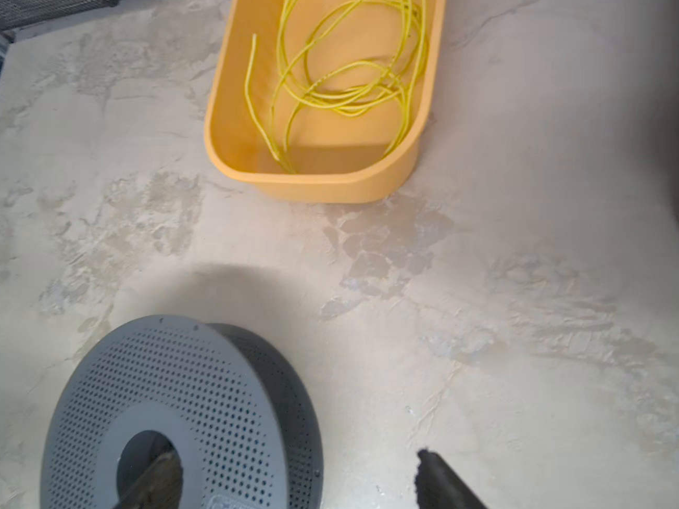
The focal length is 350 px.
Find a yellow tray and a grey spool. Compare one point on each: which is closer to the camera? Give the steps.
Yellow tray: pixel (338, 146), depth ≈ 29.7 cm
Grey spool: pixel (181, 384), depth ≈ 23.2 cm
Depths: 23.2 < 29.7
Closer: grey spool
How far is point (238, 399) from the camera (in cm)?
21.4
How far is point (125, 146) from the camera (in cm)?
40.0
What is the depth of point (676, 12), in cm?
23.0
